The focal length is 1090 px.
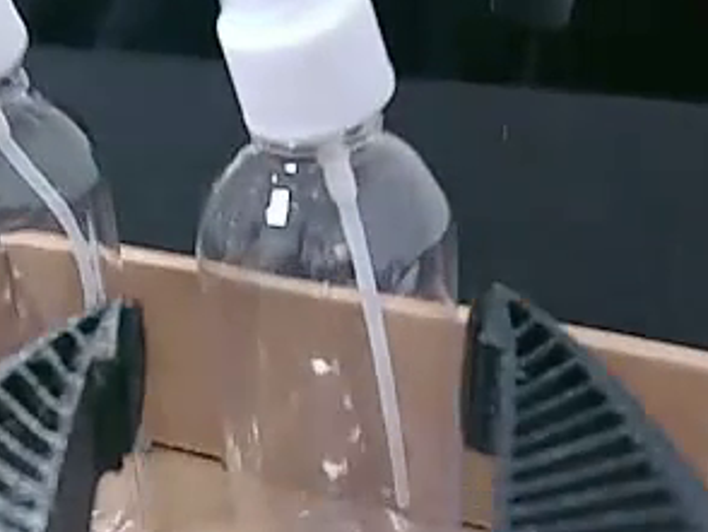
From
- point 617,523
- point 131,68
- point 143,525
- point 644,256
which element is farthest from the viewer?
point 131,68

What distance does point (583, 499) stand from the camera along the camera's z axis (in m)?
0.10

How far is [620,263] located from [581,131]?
0.07m

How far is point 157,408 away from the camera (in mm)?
252

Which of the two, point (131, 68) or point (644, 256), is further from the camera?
point (131, 68)

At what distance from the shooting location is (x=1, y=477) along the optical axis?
99 millimetres

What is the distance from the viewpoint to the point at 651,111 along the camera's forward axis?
0.37m

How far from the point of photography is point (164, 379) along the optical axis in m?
0.25

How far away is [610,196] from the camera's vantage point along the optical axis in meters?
0.33

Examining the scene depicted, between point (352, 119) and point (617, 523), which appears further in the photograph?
point (352, 119)

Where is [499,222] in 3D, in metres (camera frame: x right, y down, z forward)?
(0.042, -0.013, 0.325)

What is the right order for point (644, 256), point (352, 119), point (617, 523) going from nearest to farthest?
point (617, 523)
point (352, 119)
point (644, 256)

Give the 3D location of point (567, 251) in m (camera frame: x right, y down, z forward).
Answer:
(0.059, -0.004, 0.312)

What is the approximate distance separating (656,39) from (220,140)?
1.44 metres

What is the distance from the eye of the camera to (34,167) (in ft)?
0.63

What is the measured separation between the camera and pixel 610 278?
30.3 cm

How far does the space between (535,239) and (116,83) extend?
184 millimetres

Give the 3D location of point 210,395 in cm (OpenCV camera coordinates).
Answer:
(-3.2, 2.9, 24.7)

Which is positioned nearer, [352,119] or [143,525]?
[352,119]

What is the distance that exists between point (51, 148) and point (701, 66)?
5.366ft

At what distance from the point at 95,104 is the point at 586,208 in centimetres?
18.6

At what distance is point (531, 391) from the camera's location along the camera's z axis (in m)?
0.11

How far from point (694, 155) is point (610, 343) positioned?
0.518ft
